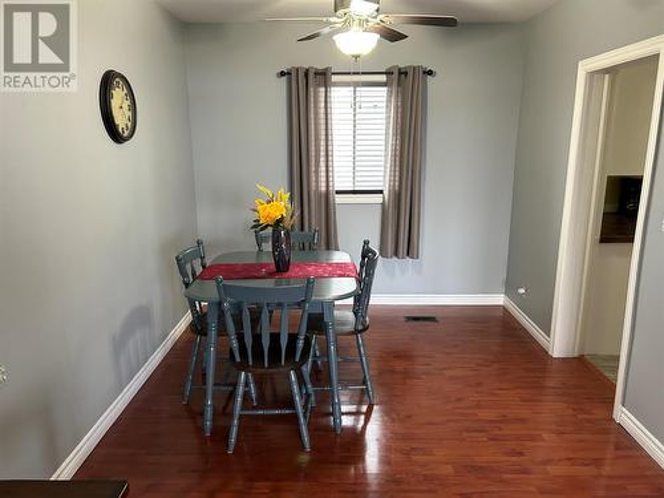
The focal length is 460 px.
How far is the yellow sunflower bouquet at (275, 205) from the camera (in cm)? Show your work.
Edge pixels: (260, 184), (260, 231)
True size ≈ 27.3 cm
Apparent size = 231 − 184 = 47 px
Distance from the camera = focal length × true size ÷ apparent size = 460 × 27.3 ÷ 47 = 267.2 cm
